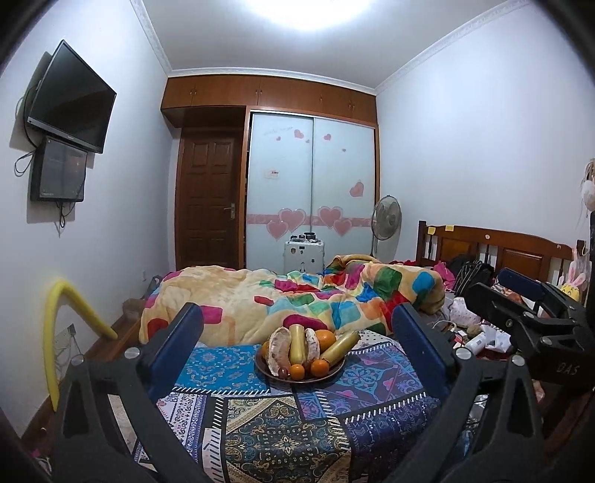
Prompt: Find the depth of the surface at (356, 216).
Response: 8.2 feet.

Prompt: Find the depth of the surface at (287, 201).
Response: 7.8 feet.

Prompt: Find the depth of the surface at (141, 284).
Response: 5.9 feet.

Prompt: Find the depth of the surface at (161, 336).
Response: 0.3 feet.

